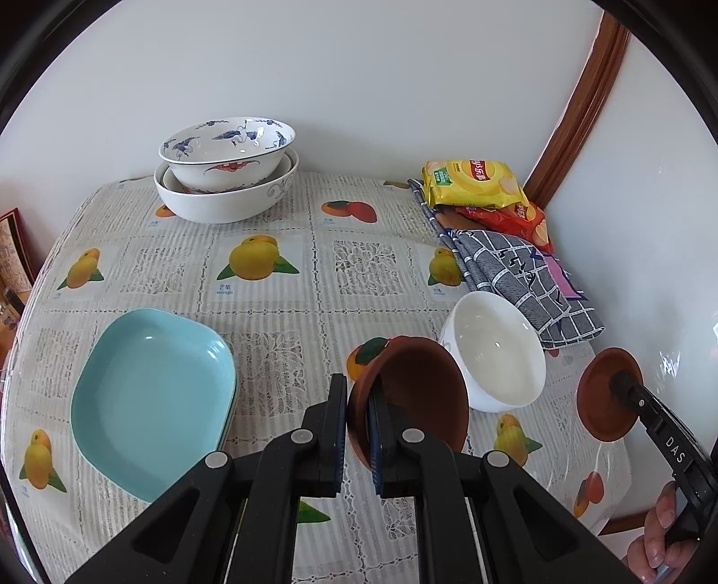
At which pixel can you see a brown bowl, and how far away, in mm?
[418,395], 132 mm

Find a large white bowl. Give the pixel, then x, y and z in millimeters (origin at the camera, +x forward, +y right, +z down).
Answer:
(225, 171), at (241, -137, -150)

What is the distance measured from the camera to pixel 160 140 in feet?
1.002

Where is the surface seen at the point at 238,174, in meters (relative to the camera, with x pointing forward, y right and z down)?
(0.255, -0.126, -0.151)

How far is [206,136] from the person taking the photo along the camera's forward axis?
0.302 m

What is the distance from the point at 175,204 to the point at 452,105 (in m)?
0.480

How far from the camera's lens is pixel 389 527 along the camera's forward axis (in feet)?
0.555

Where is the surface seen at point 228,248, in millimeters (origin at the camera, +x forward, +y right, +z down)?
(282, -141, -73)

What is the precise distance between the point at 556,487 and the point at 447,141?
1.935 ft

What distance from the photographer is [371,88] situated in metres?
0.341

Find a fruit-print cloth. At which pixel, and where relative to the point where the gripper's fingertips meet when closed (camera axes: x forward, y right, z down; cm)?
(287, 288), offset (14.8, -6.9, -6.0)

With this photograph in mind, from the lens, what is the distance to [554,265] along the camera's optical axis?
38.4 cm

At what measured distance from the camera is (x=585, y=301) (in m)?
0.357

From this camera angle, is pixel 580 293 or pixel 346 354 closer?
pixel 346 354

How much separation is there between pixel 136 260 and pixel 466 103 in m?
0.587

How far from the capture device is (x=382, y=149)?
0.440 metres

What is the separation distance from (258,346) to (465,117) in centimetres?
53.1

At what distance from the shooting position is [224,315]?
24.3 centimetres

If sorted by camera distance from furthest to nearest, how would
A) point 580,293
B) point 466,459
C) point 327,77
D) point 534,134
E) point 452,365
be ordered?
point 534,134, point 580,293, point 327,77, point 452,365, point 466,459

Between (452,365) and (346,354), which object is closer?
(452,365)

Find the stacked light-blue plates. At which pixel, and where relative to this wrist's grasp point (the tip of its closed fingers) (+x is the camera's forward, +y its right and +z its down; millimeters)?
[153,400], offset (43, -164, 36)
